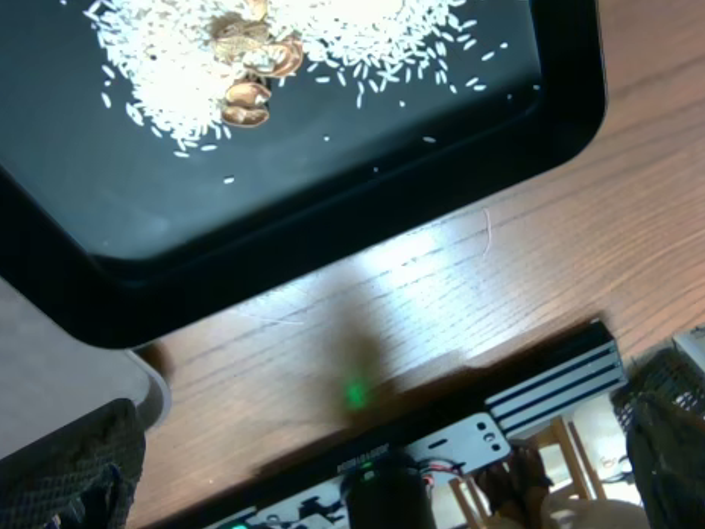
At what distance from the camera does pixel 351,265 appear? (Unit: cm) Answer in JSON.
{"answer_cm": 29.3}

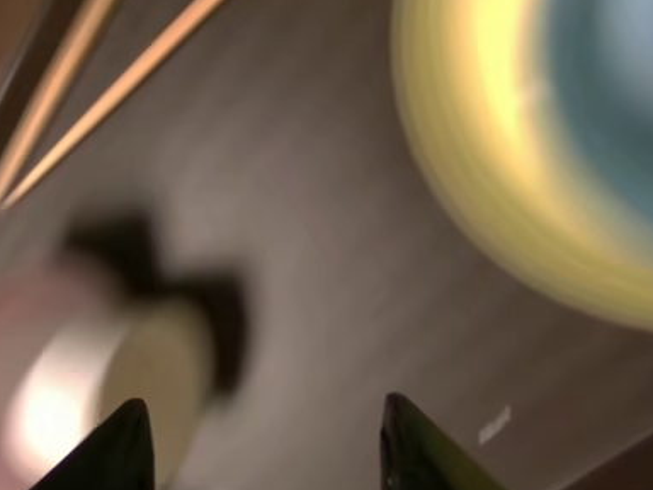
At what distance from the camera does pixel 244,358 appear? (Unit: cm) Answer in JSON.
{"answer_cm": 25.1}

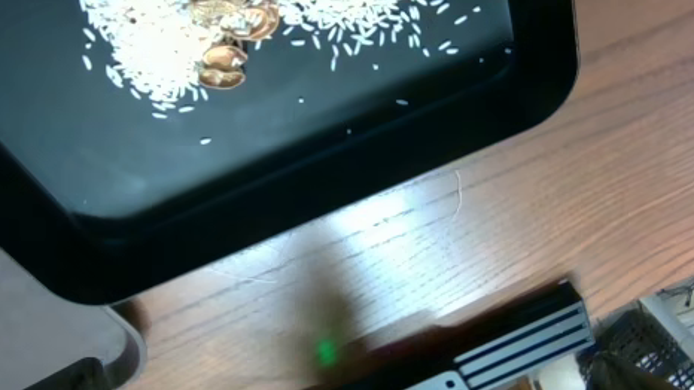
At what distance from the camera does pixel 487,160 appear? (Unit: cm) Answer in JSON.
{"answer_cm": 28.6}

